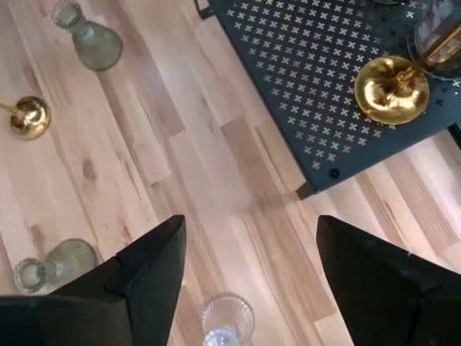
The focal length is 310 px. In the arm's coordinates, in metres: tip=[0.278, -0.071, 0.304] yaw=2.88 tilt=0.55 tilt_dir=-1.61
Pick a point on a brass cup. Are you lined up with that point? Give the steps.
Brass cup: pixel (391, 100)
Where the gripper would land: (267, 228)
Gap right in the picture ≈ 0.116 m
Gap up in the picture ≈ 0.114 m
Picture right, in the arm's axes = (cos(yaw), sin(yaw)) = (cos(2.88), sin(2.88)) = (-0.966, 0.259)
Picture up, in the arm's axes = (-sin(yaw), cos(yaw)) = (-0.259, -0.966)
Move = gap right × picture right + gap up × picture up = 0.116 × (-0.966, 0.259) + 0.114 × (-0.259, -0.966) = (-0.142, -0.080) m
Target = tip + move = (0.278, -0.071) + (-0.142, -0.080) = (0.136, -0.151) m
Distance to move = √((-0.142)² + (-0.080)²) = 0.163 m
Lined up (within 0.02 m)? 0.163 ≥ 0.02, so no
